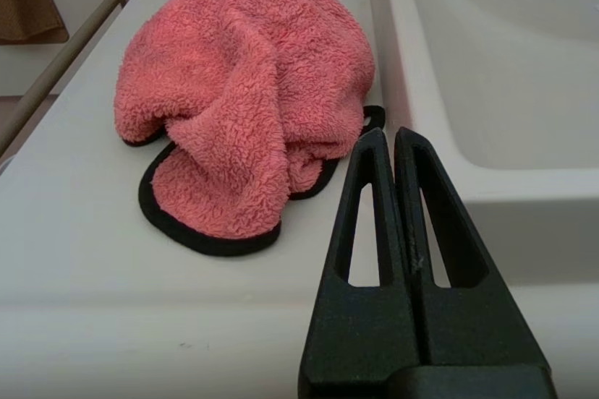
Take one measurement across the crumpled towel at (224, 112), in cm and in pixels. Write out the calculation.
True span ≈ 14.0 cm
Edges: (153, 176), (343, 6)
Span in the image = sqrt((343 - 153)^2 + (176 - 6)^2) = 255 px
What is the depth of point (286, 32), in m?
0.238
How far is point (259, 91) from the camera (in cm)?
20.8
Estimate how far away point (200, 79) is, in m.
0.236
